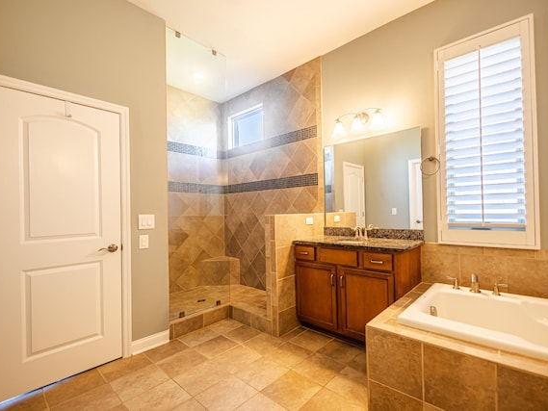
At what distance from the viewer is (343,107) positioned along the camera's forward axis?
2.97m

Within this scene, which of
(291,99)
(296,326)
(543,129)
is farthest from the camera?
(291,99)

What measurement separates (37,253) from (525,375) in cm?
288

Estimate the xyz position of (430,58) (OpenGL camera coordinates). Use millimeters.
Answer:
(1410, 1331, -2319)

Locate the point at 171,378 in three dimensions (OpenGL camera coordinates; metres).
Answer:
(-0.75, -1.28, -1.94)

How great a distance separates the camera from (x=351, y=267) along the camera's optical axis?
230cm

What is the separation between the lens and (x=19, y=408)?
168 cm

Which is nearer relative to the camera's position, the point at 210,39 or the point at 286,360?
the point at 286,360

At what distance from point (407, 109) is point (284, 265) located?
6.35 ft

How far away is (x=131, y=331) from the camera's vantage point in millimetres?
2285

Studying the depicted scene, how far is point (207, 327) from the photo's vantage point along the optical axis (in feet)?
9.13

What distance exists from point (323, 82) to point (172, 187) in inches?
87.3

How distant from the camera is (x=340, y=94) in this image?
2991mm

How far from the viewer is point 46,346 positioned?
1899 mm

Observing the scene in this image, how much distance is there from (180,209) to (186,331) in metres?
1.36

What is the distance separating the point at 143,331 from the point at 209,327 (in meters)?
0.67

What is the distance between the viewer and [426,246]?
2343 mm

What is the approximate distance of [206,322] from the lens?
282 cm

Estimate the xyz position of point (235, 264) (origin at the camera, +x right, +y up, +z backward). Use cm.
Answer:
(-58, -89, -398)

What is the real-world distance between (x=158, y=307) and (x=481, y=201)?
296 cm

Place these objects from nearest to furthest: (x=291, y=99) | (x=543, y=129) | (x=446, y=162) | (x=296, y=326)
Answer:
(x=543, y=129), (x=446, y=162), (x=296, y=326), (x=291, y=99)

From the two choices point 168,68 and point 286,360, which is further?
point 168,68

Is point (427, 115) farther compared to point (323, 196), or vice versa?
point (323, 196)
